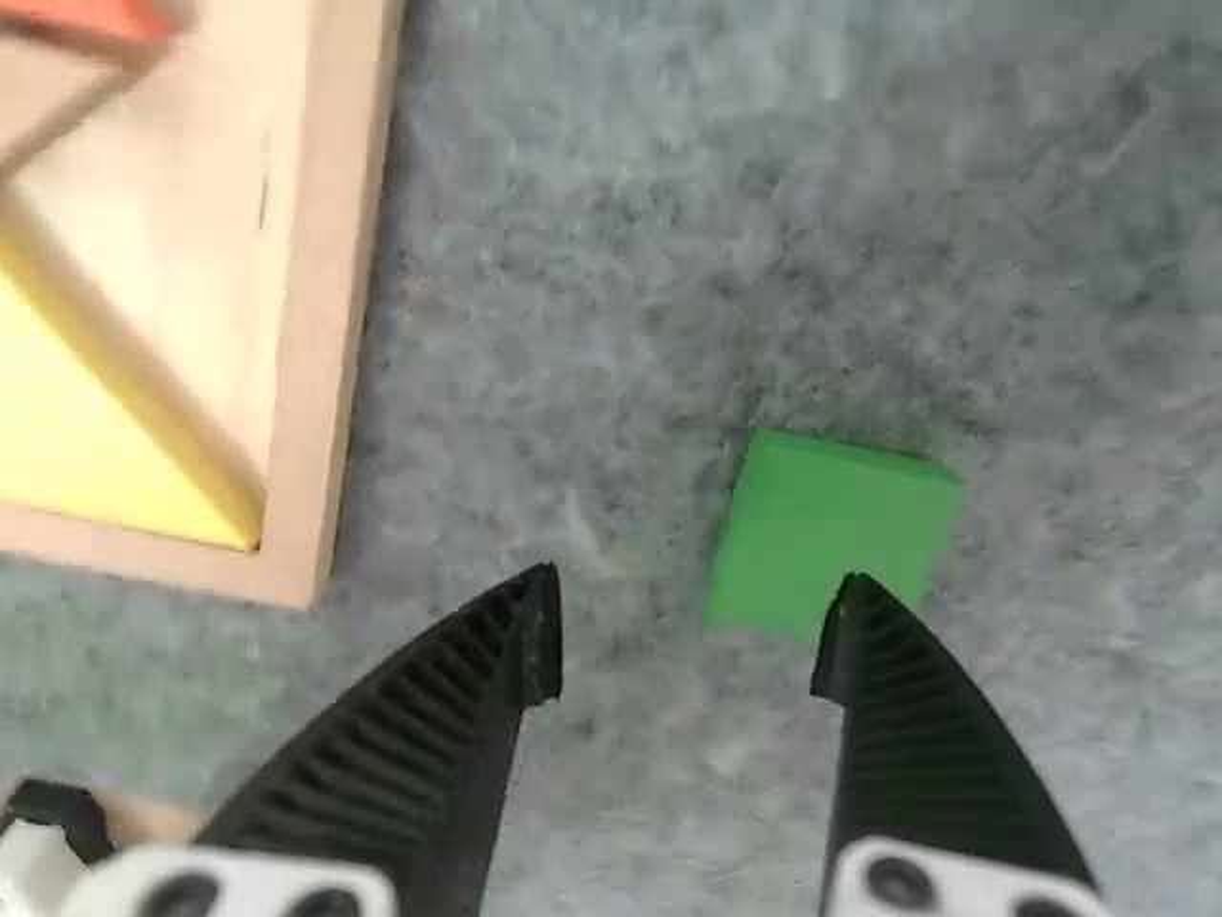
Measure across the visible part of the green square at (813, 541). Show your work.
Physical size ≈ 3.5 cm
Opposite edges: (726, 524), (930, 564)
Size in the image = √((930 - 726)² + (564 - 524)²) = 208 px
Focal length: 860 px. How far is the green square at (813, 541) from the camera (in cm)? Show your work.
Depth = focal length · physical size / size in the image = 860 · 3.5 / 208 = 14.5 cm
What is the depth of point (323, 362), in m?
0.133
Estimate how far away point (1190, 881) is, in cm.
19.2
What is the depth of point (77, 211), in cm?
13.1
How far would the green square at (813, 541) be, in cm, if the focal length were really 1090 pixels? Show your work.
Depth = focal length · physical size / size in the image = 1090 · 3.5 / 208 = 18.3 cm
